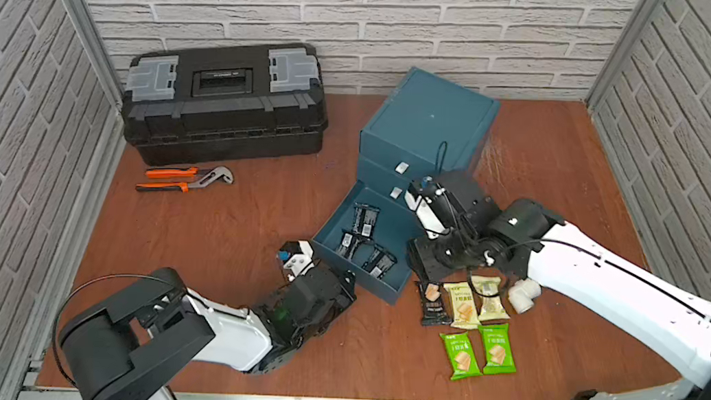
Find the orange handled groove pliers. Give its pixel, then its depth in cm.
(193, 176), 107.5 cm
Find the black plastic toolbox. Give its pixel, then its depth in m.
(213, 104), 0.987 m
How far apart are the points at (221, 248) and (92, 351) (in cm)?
51.9
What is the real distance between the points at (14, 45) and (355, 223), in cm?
69.6
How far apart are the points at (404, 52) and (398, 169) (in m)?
0.401
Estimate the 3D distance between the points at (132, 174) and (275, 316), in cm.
53.9
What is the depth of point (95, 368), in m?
0.454
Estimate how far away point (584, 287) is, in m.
0.508
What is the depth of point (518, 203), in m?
0.591
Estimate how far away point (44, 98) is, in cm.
96.0
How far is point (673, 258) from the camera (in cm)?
98.0
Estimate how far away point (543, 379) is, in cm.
83.3
